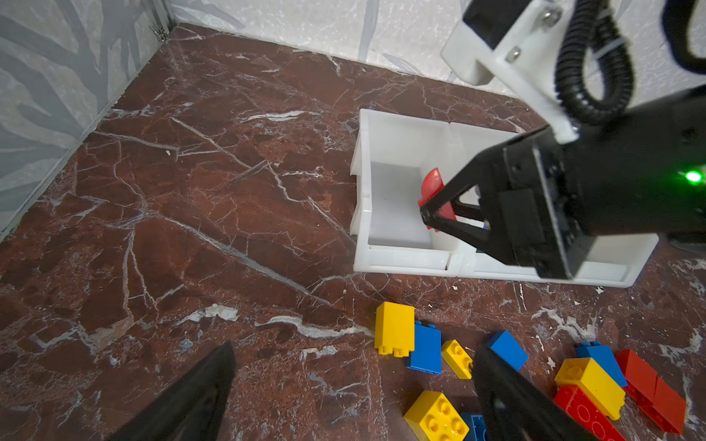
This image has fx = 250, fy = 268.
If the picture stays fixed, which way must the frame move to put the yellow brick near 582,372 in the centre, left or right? Right
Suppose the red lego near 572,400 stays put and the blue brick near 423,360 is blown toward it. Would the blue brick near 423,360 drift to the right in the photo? Yes
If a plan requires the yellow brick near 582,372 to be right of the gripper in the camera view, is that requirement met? Yes
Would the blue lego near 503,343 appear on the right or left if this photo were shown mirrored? Left
